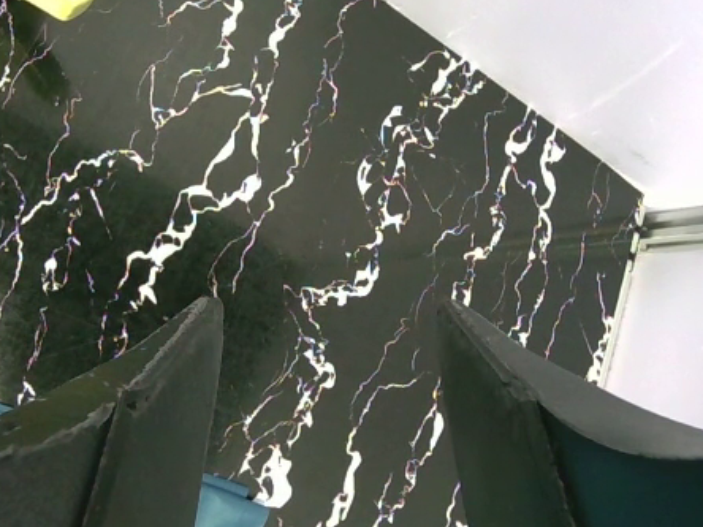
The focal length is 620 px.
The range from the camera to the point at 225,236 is 402 millimeters.
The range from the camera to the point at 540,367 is 101 millimeters.
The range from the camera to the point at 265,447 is 407 millimeters.
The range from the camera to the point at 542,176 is 539 millimeters.
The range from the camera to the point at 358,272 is 447 millimeters.
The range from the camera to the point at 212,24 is 404 millimeters.
